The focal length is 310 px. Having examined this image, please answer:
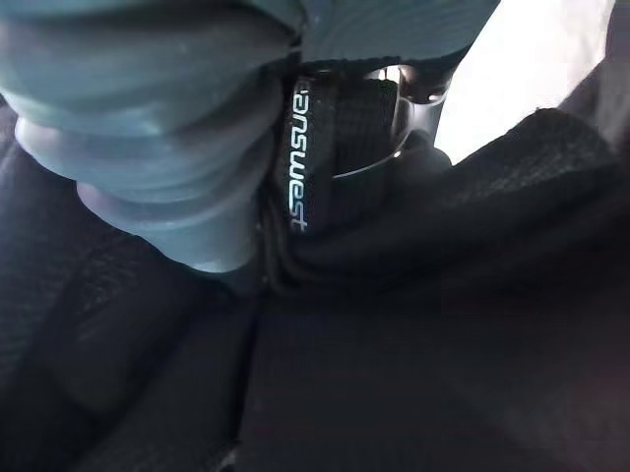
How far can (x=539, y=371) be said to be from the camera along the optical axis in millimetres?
64

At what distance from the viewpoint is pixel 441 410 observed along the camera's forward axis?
61 millimetres

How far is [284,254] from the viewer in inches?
3.13

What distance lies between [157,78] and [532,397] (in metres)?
0.082

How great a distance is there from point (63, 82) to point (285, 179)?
0.149ft

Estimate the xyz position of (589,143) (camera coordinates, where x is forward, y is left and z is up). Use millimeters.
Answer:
(64, -60, 22)

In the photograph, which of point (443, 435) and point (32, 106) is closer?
point (32, 106)

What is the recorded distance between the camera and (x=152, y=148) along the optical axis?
0.043 m

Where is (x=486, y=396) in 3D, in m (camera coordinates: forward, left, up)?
(0.062, -0.037, -0.029)

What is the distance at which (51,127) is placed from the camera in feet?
0.129

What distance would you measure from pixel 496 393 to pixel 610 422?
19 millimetres

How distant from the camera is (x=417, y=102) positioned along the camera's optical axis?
73 millimetres

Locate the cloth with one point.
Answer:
(414, 324)

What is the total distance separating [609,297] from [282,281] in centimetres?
7.6

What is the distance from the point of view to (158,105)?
1.47 inches

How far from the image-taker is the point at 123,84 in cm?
3.4
